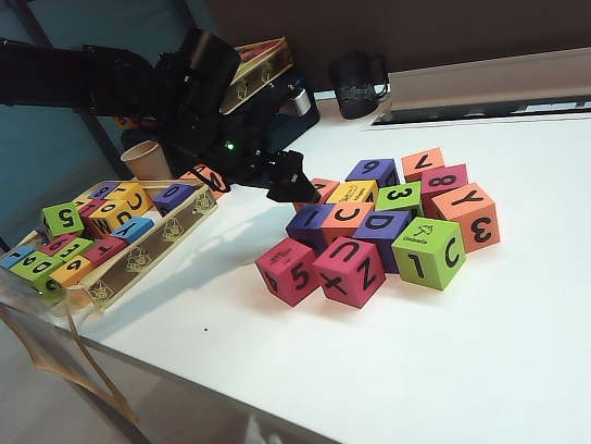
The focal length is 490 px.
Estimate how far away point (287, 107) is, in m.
0.57
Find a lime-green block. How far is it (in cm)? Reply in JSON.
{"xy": [429, 249], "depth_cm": 48.1}
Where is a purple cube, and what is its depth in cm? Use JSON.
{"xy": [381, 227], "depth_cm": 53.7}
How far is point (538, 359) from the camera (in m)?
0.40
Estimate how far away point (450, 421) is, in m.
0.39
